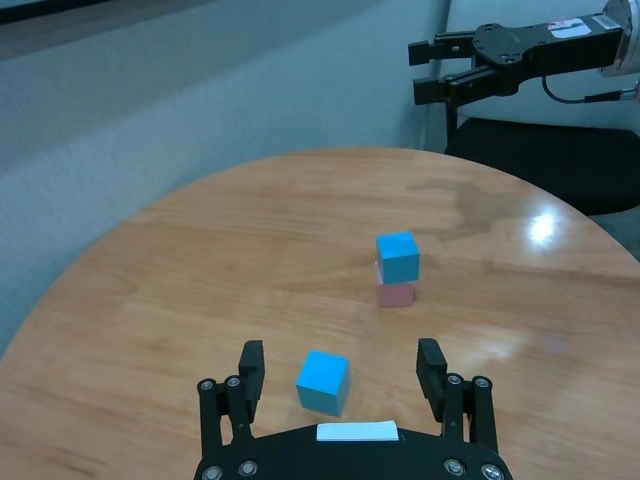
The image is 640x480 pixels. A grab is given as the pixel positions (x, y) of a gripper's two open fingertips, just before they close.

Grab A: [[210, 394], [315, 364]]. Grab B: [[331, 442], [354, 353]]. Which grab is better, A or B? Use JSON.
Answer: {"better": "B", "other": "finger_hits_object"}

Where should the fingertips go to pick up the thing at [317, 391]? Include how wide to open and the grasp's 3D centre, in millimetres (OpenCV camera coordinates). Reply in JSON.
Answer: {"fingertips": [[293, 380], [361, 399]], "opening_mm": 53, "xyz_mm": [8, 107, 286]}

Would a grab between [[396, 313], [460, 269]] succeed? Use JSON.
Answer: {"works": false, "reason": "slips"}

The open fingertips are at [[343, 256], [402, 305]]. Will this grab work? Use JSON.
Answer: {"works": false, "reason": "slips"}

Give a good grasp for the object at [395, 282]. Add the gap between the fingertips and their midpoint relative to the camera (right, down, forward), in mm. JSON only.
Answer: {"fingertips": [[365, 274], [428, 268]], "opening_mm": 54, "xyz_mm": [70, 24, 340]}

